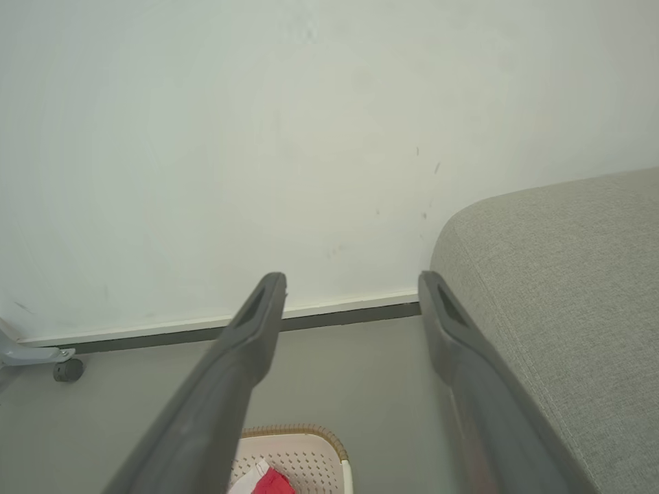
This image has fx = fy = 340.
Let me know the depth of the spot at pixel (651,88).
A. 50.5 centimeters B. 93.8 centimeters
A
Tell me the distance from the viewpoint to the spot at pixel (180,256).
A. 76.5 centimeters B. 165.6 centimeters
A
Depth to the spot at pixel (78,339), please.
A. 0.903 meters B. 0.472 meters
A
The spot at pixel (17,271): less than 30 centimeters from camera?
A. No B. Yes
A
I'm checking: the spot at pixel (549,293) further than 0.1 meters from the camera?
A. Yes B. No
A
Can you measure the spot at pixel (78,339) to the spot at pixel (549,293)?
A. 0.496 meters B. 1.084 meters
B
